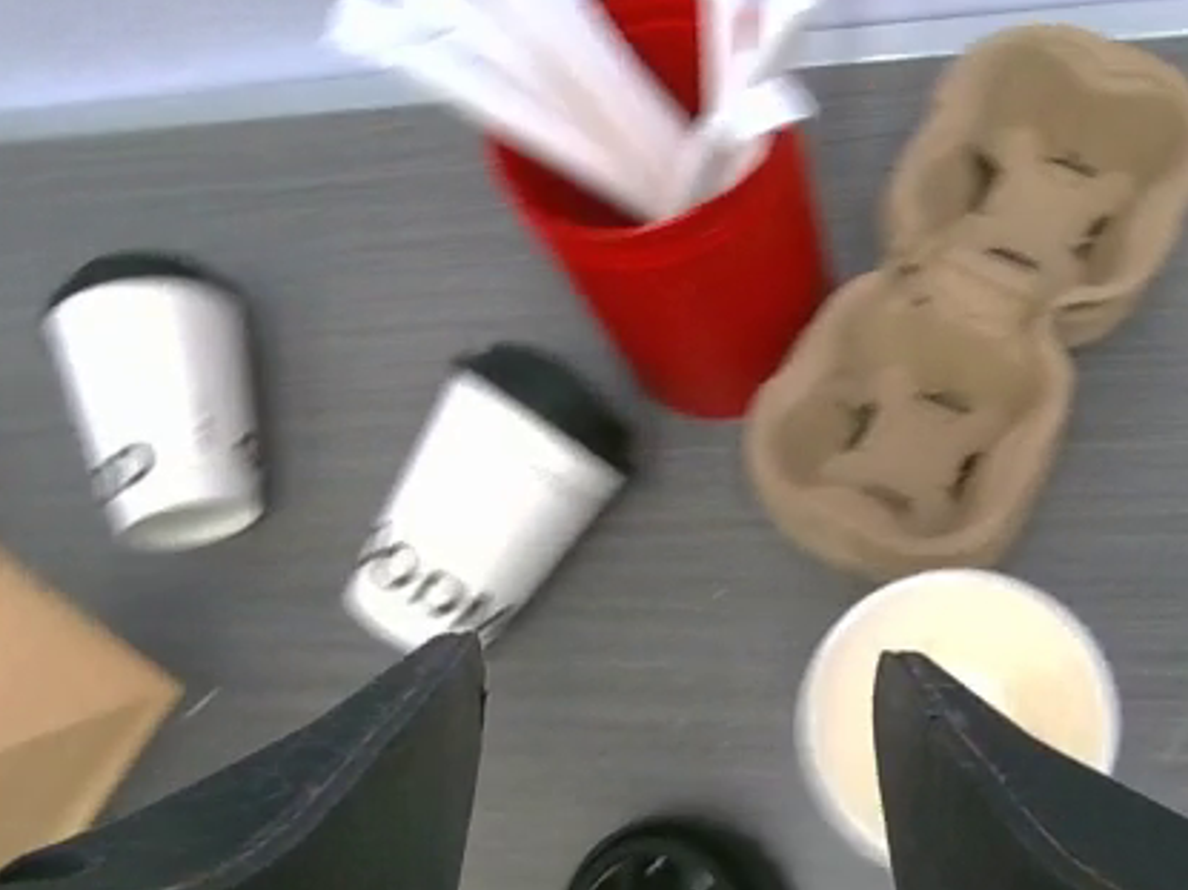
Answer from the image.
<question>Grasp planning: width of the smooth white paper coffee cup @ 147,333? (Unit: mm)</question>
<answer>~83 millimetres.</answer>
<question>Guess the length of the smooth white paper coffee cup @ 147,333. (Unit: mm)</question>
<answer>~143 millimetres.</answer>
<question>Could you estimate how far the red cup @ 705,290 is from the camera? (Unit: mm)</question>
<answer>~403 millimetres.</answer>
<question>Could you estimate how far the smooth white paper coffee cup @ 147,333 is from the camera? (Unit: mm)</question>
<answer>~523 millimetres.</answer>
